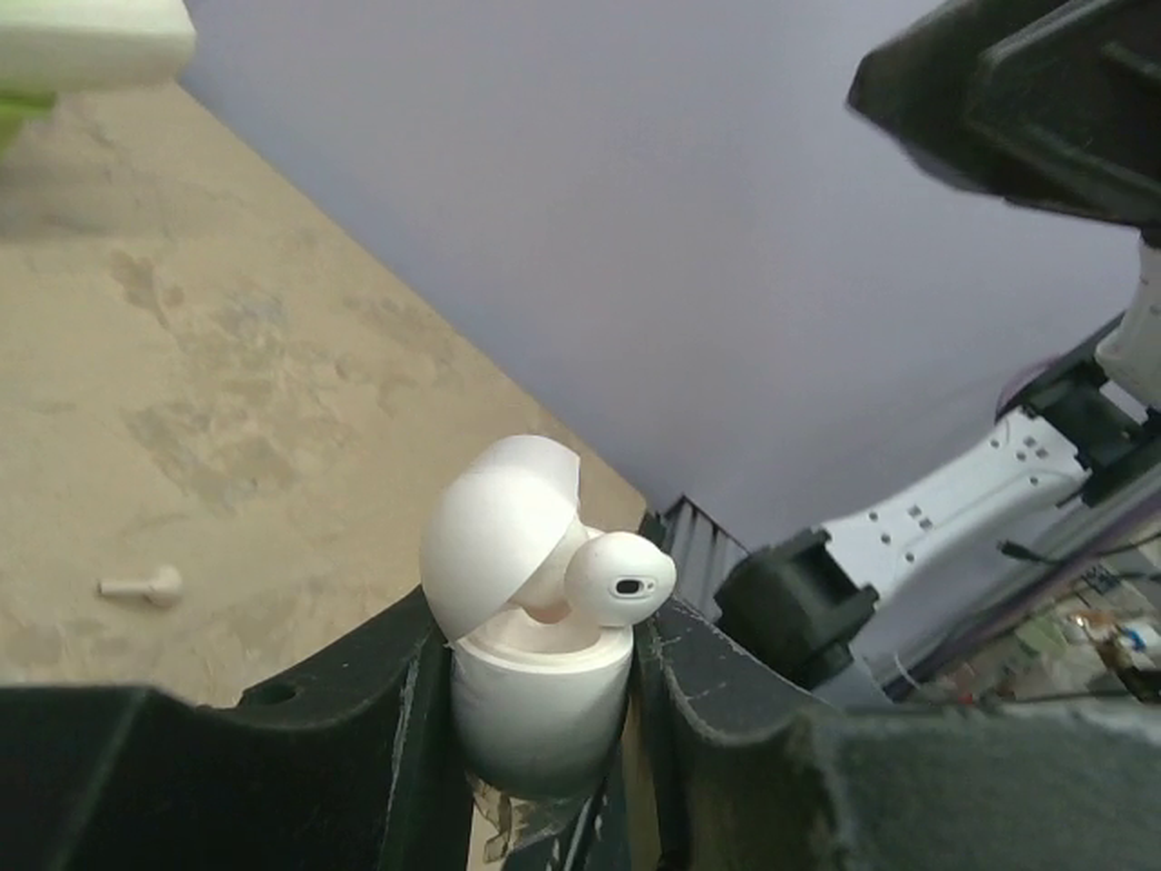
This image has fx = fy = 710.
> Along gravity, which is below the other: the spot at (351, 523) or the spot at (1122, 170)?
The spot at (351, 523) is lower.
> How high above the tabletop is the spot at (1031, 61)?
It's 13.6 inches up.
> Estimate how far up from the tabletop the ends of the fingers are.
The tips are 8.3 inches up.
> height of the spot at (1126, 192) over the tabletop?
Its height is 13.6 inches.
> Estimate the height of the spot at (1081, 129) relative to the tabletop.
Its height is 13.6 inches.
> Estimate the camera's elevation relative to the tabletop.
It's 11.4 inches up.
